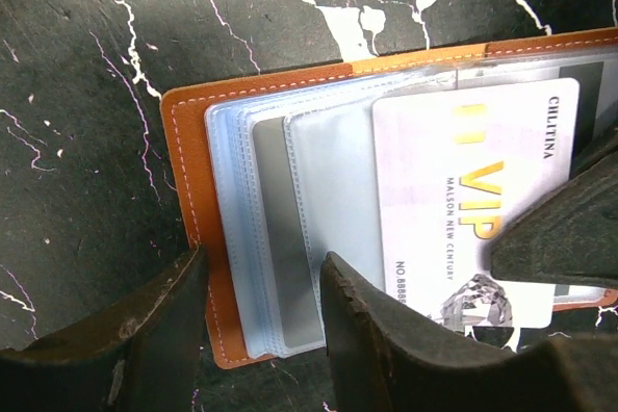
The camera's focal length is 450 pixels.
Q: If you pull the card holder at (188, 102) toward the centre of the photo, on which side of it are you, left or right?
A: Right
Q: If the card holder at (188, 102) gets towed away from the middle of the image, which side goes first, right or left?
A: Left
